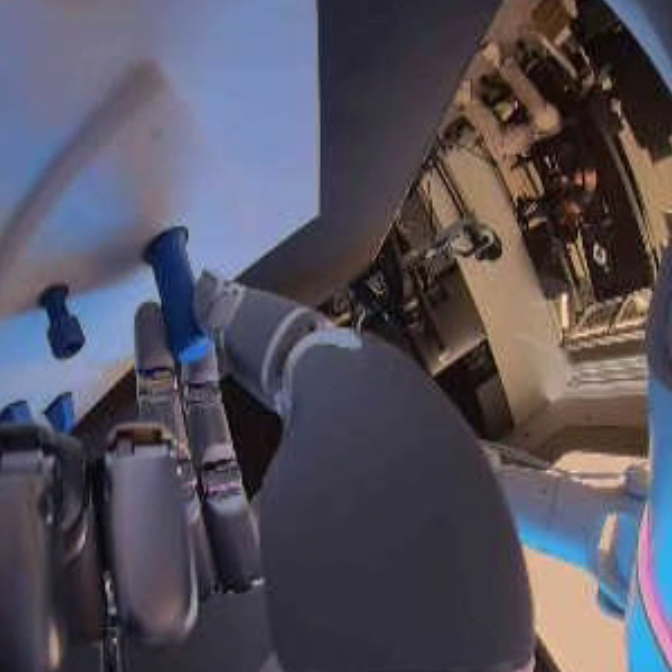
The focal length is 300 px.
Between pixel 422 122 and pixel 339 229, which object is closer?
pixel 422 122

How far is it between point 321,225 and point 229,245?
106 millimetres

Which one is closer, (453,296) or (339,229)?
(339,229)

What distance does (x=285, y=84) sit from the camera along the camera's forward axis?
103mm

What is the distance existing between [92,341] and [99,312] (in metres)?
0.03

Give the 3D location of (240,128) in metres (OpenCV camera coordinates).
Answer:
(-0.033, -0.066, 0.106)

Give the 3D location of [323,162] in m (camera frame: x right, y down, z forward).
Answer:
(-0.005, -0.083, 0.174)

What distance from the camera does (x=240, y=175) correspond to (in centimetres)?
13.0

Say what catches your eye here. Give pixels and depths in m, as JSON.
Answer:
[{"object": "blue peg", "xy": [171, 290], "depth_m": 0.110}]

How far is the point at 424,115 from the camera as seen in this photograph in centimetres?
19.9

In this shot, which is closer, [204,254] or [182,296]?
[182,296]

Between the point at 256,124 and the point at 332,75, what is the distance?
0.04 m

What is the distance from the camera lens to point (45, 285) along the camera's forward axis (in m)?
0.07

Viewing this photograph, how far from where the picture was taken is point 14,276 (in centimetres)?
6.1

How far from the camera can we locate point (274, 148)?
0.432 ft

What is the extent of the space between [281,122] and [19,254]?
0.11 m

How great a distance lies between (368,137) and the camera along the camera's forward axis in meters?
0.18

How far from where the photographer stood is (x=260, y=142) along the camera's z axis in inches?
4.77
